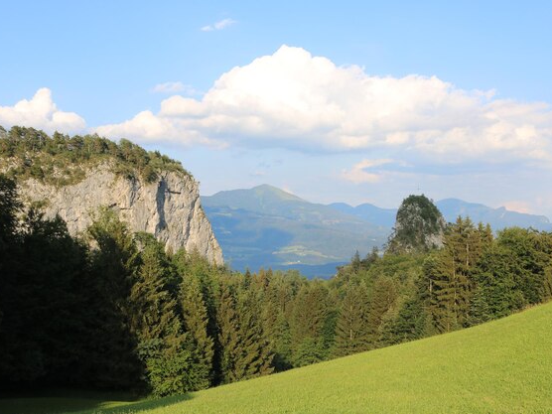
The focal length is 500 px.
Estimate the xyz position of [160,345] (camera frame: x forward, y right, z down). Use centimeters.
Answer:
(4147, -950, 1134)

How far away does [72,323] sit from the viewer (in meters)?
38.2

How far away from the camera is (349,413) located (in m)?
19.0

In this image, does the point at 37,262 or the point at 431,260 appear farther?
the point at 431,260

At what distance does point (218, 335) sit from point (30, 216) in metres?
24.0

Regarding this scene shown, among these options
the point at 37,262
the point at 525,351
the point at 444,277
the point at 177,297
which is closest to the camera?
the point at 525,351

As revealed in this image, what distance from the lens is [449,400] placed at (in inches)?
799

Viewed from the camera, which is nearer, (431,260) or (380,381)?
(380,381)

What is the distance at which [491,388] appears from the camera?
71.3 ft

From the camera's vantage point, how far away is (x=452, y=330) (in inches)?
2343

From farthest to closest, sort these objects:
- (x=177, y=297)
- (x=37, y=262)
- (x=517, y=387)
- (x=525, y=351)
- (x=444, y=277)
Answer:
(x=444, y=277)
(x=177, y=297)
(x=37, y=262)
(x=525, y=351)
(x=517, y=387)

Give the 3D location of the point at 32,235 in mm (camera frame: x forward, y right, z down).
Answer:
(38152, -18375, 2174)

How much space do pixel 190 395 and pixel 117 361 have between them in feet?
31.4

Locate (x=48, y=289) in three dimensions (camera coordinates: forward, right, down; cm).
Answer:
(3748, -1688, 611)

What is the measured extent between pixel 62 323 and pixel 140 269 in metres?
7.75

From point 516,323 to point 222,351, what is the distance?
3032 centimetres

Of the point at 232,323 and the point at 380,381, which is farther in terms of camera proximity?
the point at 232,323

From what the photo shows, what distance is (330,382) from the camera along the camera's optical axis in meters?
29.6

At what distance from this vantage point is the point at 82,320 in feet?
129

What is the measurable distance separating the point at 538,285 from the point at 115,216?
47791 millimetres

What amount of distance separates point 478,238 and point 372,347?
2415 cm

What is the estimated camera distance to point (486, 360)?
2751 cm

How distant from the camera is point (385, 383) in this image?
2660 cm
